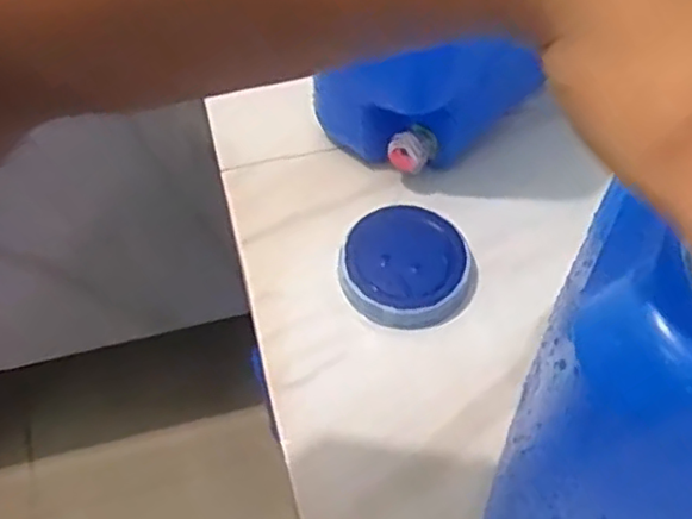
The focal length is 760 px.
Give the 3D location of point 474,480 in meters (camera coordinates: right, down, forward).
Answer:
(0.105, 0.179, 0.610)

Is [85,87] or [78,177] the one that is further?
[78,177]

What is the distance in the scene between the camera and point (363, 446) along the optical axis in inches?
24.51

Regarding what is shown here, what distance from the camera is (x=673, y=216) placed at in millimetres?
201

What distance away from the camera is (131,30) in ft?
0.84

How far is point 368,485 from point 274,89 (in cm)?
43.2

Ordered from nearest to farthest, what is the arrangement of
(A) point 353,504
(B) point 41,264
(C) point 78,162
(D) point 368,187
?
1. (A) point 353,504
2. (D) point 368,187
3. (C) point 78,162
4. (B) point 41,264

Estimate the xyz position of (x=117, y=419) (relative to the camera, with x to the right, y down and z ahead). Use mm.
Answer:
(-444, 313, 1519)

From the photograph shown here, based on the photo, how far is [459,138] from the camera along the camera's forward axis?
785 mm

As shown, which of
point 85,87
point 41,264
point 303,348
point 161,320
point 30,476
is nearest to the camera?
point 85,87

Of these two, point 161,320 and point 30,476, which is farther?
point 30,476

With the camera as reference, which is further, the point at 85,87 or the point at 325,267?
the point at 325,267

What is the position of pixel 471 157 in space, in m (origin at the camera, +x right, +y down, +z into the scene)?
(0.132, -0.107, 0.795)

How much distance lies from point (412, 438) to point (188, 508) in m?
1.03

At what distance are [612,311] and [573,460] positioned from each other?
0.12 metres

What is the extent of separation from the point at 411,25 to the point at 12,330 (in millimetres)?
1081

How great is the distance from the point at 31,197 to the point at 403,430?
0.58 m

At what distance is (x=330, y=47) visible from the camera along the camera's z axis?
0.875 feet

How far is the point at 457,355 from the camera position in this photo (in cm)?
66.9

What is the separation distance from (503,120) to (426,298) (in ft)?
0.86

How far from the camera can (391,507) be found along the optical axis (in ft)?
1.97

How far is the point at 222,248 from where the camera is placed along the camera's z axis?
1130mm

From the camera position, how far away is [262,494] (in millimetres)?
1536
